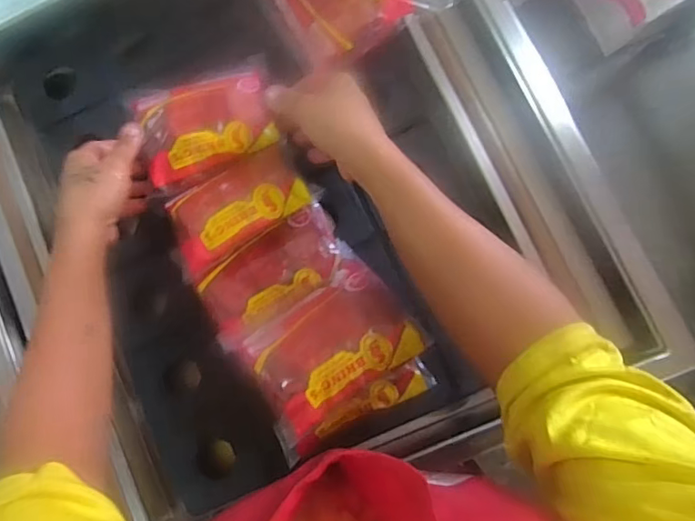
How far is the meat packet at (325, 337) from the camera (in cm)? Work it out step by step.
Endpoints: (264, 392), (392, 295)
Actual size ≈ 13.2 cm
Size in the image = sqrt((392 - 264)^2 + (392 - 295)^2) = 161 px
Focal length ≈ 510 px
Depth = focal length * actual size / size in the image = 510 * 13.2 / 161 = 41.8 cm
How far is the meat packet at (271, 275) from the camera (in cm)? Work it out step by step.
Endpoints: (207, 311), (337, 233)
Actual size ≈ 13.6 cm
Size in the image = sqrt((337 - 207)^2 + (311 - 233)^2) = 152 px
Depth = focal length * actual size / size in the image = 510 * 13.6 / 152 = 45.6 cm
